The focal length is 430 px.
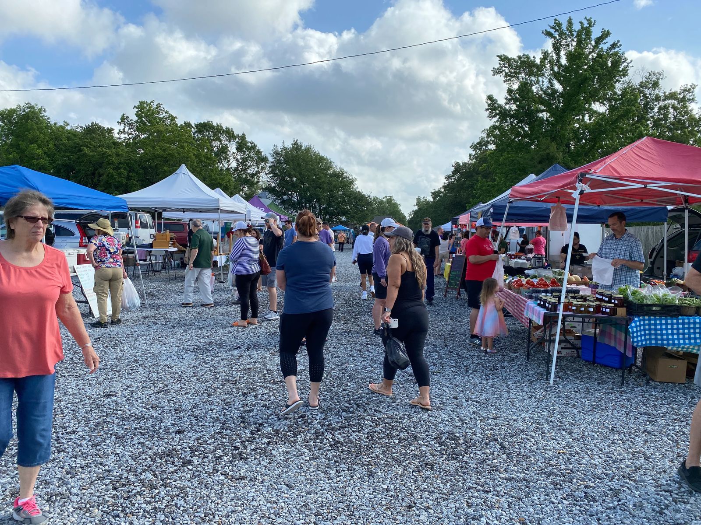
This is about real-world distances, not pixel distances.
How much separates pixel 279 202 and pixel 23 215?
53251 mm

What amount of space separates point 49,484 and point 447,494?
2.69 meters

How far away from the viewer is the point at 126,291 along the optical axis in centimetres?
859

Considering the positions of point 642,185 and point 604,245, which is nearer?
point 642,185

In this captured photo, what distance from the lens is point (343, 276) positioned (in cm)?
1694

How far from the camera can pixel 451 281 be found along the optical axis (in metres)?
12.3

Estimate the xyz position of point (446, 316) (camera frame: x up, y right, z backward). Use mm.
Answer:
(-1147, 2023, -9117)

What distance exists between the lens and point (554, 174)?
36.2 feet

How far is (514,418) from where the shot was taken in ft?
13.4

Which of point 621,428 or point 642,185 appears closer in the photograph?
point 621,428

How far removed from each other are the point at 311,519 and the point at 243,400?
6.63ft

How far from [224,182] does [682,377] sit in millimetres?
40178

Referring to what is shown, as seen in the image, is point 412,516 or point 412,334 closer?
point 412,516

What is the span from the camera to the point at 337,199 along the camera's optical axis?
174ft

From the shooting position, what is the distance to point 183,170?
530 inches

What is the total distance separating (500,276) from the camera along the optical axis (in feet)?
21.3

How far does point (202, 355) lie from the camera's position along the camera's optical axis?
6121 mm

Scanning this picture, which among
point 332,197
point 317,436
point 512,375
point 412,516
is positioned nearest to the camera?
point 412,516

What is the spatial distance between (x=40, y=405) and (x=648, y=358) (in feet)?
19.8

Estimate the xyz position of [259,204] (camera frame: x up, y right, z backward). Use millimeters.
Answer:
(5135, -8080, -38344)

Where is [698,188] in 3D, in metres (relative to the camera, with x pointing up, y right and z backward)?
(1.22, 5.72, -7.12)

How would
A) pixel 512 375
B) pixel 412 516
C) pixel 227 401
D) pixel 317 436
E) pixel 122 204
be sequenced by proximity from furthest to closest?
pixel 122 204 > pixel 512 375 > pixel 227 401 > pixel 317 436 > pixel 412 516

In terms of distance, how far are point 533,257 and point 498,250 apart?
570 cm
